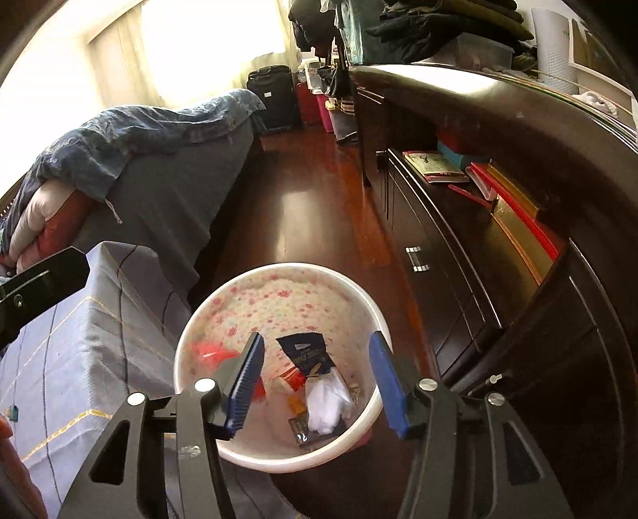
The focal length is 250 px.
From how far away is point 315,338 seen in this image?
376 mm

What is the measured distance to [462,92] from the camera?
199 millimetres

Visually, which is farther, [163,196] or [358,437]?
[163,196]

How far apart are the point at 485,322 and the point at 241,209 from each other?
1.23m

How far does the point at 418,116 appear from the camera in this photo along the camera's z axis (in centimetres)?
53.7

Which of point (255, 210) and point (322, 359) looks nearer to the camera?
point (322, 359)

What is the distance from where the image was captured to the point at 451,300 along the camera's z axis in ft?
1.29

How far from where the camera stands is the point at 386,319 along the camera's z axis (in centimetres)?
69.1

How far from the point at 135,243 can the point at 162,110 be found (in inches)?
18.27

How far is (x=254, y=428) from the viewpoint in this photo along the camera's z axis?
0.947 feet

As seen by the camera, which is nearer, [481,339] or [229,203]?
[481,339]

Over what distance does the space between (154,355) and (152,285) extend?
0.22 meters

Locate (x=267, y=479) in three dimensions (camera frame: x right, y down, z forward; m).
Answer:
(-0.085, 0.364, 0.315)

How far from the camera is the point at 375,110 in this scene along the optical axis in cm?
63.5

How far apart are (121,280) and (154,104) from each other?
10.083ft

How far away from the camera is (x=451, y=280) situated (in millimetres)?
383

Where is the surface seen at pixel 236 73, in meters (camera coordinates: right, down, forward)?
(-0.853, -2.180, 1.878)

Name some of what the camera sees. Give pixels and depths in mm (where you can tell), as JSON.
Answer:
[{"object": "red wrapper", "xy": [211, 351], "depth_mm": 268}, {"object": "blue cover", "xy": [80, 339]}, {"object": "dark wooden cabinet", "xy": [479, 240], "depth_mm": 347}, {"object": "dark blue wrapper", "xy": [305, 355], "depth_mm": 393}]
